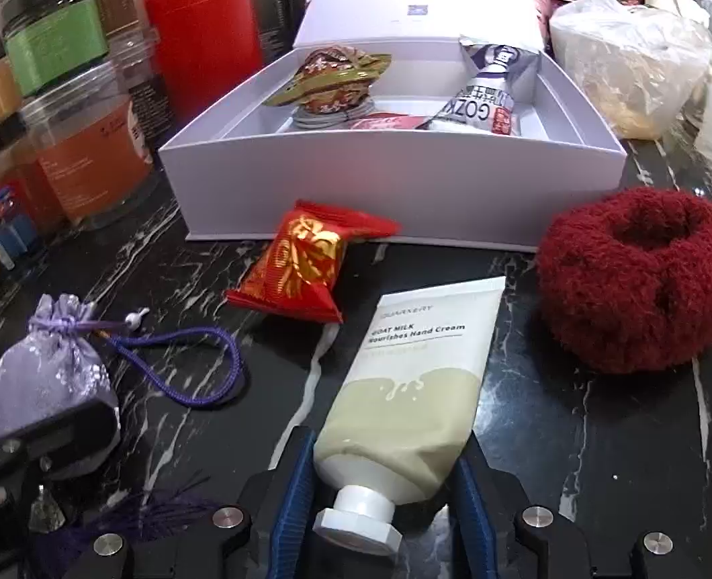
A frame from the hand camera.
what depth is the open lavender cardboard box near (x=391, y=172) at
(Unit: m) 0.175 m
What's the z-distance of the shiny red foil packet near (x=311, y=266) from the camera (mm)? 150 mm
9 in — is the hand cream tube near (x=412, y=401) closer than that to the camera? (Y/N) Y
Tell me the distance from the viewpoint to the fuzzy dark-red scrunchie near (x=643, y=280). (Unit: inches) 4.3 in
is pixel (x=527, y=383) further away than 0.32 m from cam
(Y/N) N
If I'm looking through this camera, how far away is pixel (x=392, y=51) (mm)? 324 mm
